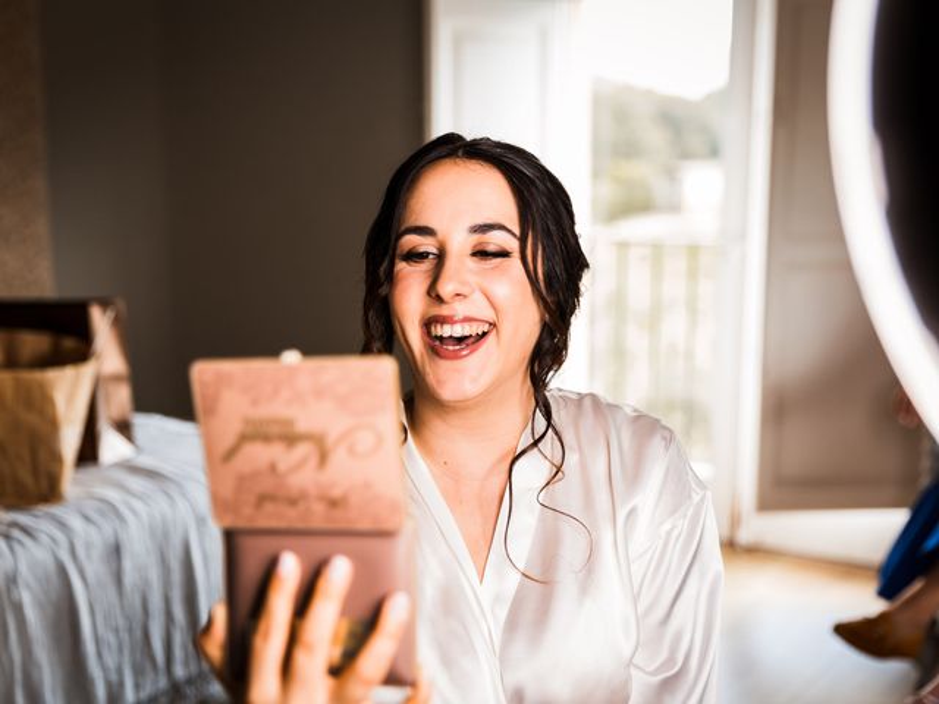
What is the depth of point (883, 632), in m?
1.716
